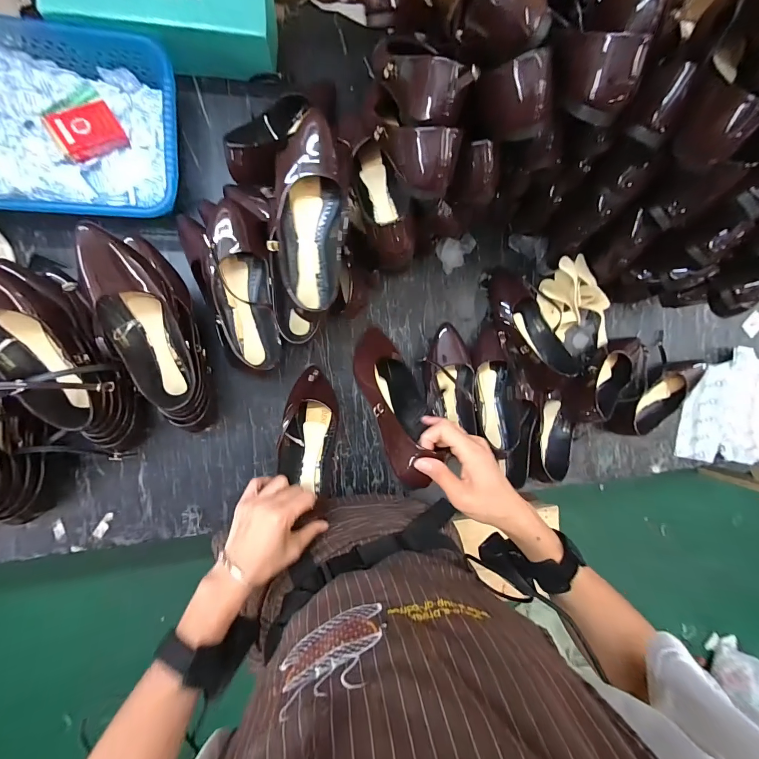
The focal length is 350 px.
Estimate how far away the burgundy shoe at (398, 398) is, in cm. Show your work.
Opposite edges: (365, 330), (429, 486)
Actual span across the view: about 21.0 cm
Span in the image = sqrt((429 - 365)^2 + (486 - 330)^2) = 169 px
Depth = focal length * actual span / span in the image = 350 * 21.0 / 169 = 43.5 cm
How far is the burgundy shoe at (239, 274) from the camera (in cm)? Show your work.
Opposite edges: (229, 198), (255, 371)
Actual span across the view: about 24.9 cm
Span in the image = sqrt((255 - 229)^2 + (371 - 198)^2) = 175 px
Depth = focal length * actual span / span in the image = 350 * 24.9 / 175 = 49.8 cm
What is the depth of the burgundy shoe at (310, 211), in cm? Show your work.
Opposite edges: (311, 106), (310, 314)
Actual span across the view: about 27.1 cm
Span in the image = sqrt((311 - 310)^2 + (314 - 106)^2) = 208 px
Depth = focal length * actual span / span in the image = 350 * 27.1 / 208 = 45.6 cm
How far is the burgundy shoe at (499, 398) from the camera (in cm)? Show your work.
Opposite edges: (487, 321), (504, 458)
Actual span across the view: about 25.1 cm
Span in the image = sqrt((504 - 487)^2 + (458 - 321)^2) = 138 px
Depth = focal length * actual span / span in the image = 350 * 25.1 / 138 = 63.7 cm
